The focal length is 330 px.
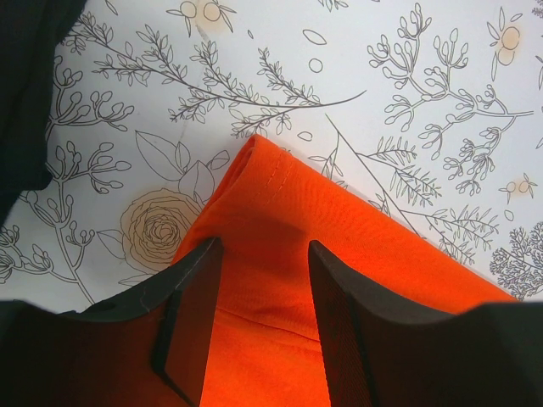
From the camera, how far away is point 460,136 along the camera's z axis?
0.550 ft

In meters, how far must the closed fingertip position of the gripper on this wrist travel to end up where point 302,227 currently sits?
0.021

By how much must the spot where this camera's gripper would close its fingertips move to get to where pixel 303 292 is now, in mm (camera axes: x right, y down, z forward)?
(21, 25, 18)

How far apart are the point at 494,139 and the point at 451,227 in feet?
0.167

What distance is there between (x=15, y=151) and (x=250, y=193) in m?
0.084

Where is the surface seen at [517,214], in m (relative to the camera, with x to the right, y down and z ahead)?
(0.145, 0.004, 0.188)

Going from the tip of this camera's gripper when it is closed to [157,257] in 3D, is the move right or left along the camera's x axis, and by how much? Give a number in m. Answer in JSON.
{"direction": "left", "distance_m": 0.047}

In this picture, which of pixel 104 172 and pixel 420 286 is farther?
pixel 420 286

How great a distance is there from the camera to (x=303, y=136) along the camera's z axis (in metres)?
0.150

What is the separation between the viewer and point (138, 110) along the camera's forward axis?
5.22 inches

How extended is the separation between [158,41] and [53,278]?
10.8cm

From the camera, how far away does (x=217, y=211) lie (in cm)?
14.3

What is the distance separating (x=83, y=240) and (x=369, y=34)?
0.153 m

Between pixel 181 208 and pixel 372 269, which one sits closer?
pixel 181 208

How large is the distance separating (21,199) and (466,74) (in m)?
0.206

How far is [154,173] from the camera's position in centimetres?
14.0

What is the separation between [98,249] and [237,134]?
0.078m

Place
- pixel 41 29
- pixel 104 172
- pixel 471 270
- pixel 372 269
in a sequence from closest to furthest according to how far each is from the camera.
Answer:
pixel 41 29
pixel 104 172
pixel 372 269
pixel 471 270

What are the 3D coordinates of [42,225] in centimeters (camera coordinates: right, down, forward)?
(-9.1, 0.8, 13.5)

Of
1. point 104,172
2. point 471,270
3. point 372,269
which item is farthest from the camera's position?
point 471,270

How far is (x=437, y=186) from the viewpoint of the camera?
0.564 feet

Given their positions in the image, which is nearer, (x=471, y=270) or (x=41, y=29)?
(x=41, y=29)

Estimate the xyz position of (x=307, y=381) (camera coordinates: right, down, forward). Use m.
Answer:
(0.024, 0.097, 0.183)

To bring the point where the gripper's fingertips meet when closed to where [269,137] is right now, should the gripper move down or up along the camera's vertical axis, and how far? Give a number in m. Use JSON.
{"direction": "up", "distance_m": 0.048}

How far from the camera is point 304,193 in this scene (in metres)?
0.148

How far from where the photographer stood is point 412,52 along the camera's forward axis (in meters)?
0.151

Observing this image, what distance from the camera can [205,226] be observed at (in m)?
0.145
